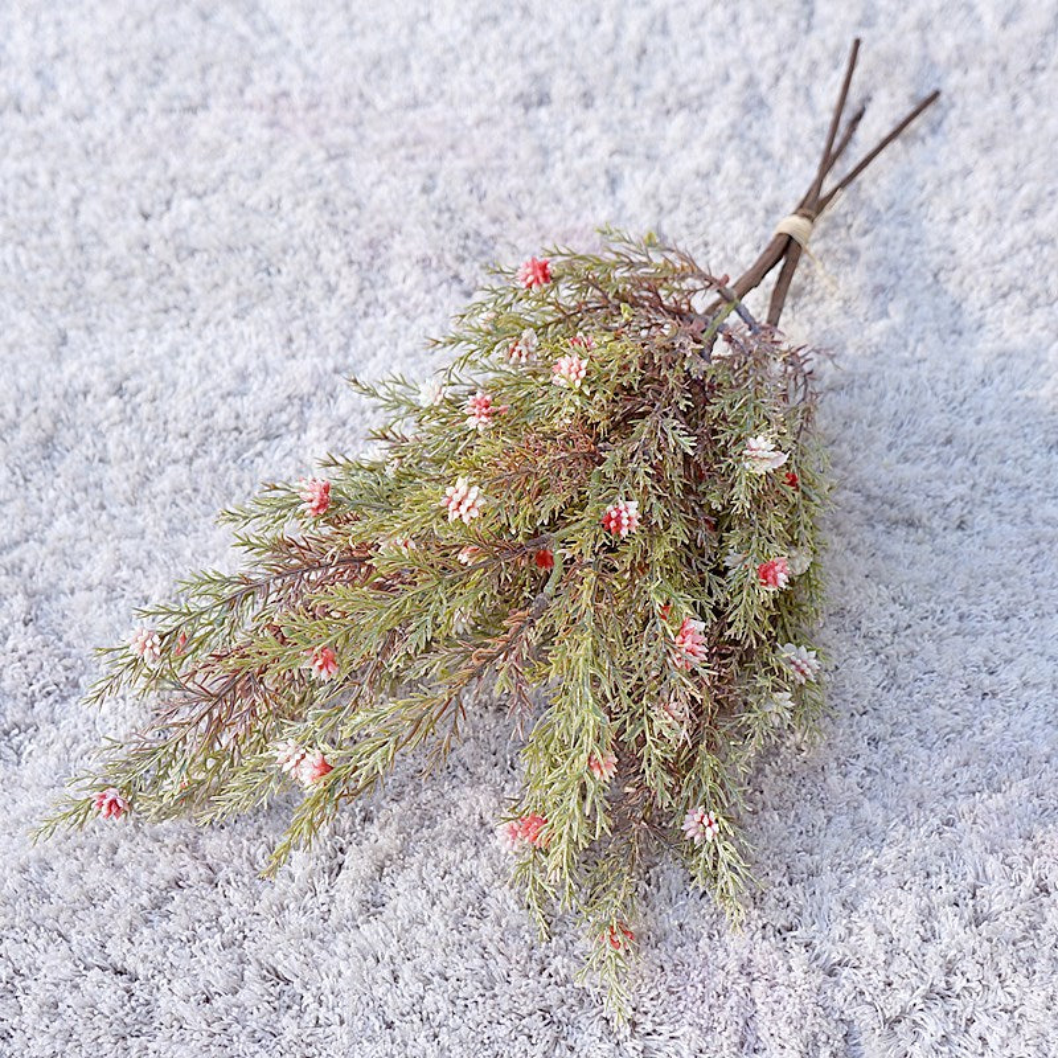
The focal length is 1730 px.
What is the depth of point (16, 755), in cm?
53.8
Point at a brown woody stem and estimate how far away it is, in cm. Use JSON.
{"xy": [816, 197], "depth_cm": 63.4}
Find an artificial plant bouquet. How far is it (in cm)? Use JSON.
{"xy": [525, 585], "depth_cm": 49.5}
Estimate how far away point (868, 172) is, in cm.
66.2
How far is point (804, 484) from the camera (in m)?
0.505
